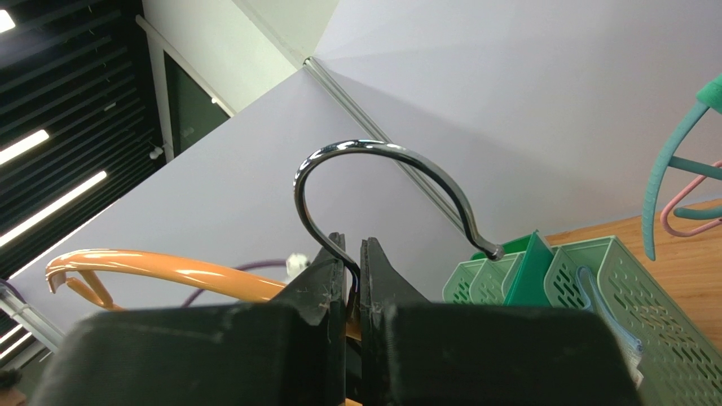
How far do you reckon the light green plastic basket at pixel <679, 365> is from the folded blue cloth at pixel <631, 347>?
My estimate is 11.7 centimetres.
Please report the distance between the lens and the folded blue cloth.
It's 41.3 centimetres away.
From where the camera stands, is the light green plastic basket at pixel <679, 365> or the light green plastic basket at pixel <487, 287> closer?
The light green plastic basket at pixel <679, 365>, by the look of it.
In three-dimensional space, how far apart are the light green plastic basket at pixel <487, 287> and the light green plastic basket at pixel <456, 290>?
Approximately 8.2 centimetres.
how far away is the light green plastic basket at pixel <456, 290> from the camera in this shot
About 74.2 centimetres from the camera.
